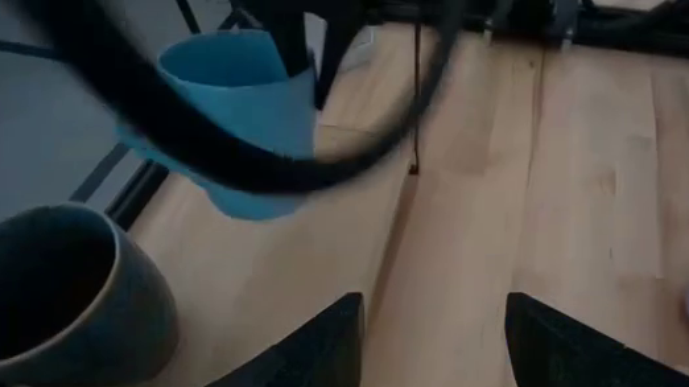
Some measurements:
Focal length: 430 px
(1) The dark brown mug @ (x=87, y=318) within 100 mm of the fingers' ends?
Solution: No
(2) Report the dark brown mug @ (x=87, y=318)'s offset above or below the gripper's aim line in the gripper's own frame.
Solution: 54 mm down
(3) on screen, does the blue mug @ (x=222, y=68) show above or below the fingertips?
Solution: Above
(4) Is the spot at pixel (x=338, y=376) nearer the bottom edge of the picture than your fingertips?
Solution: Yes
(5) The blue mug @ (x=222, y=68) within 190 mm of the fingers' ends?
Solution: No
